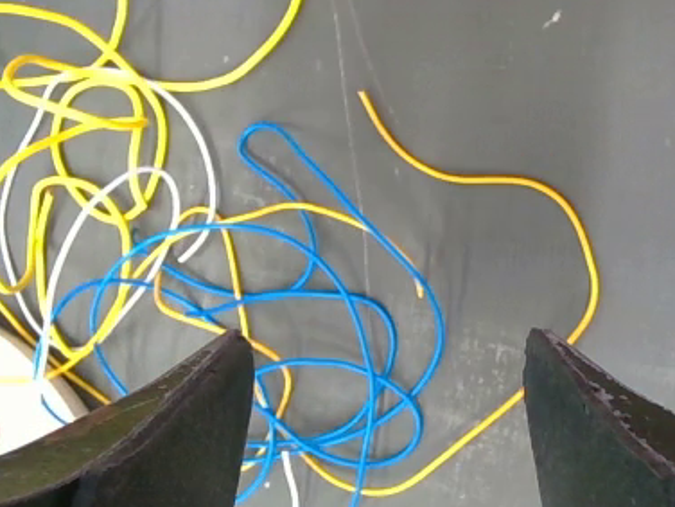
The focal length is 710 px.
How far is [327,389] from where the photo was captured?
10.28 inches

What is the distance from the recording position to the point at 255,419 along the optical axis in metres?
0.273

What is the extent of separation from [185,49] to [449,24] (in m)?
0.101

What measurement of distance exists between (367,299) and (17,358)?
154mm

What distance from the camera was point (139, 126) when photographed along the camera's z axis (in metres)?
0.279

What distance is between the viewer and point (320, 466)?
10.44 inches

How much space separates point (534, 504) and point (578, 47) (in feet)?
0.501

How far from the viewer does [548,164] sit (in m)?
0.222

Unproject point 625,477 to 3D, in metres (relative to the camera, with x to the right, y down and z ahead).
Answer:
(0.035, 0.027, 0.082)

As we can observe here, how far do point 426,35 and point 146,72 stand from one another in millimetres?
111

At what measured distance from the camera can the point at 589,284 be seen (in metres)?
0.221

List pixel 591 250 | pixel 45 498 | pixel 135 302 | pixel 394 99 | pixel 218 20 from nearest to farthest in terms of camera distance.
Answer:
1. pixel 45 498
2. pixel 591 250
3. pixel 394 99
4. pixel 218 20
5. pixel 135 302

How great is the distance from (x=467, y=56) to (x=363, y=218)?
6.5cm

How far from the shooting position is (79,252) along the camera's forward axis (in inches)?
11.69

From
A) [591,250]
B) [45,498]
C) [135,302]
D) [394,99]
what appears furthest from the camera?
[135,302]

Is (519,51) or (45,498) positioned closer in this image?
(45,498)

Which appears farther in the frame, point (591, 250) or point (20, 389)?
point (20, 389)

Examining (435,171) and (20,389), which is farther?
(20,389)

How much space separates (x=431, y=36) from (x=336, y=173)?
57 mm

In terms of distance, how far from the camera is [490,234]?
0.760 feet

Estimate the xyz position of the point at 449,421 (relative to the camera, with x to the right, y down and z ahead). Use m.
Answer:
(0.040, 0.059, 0.244)

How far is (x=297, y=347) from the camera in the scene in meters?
0.264

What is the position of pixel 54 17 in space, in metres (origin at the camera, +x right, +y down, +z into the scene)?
(-0.112, -0.094, 0.289)
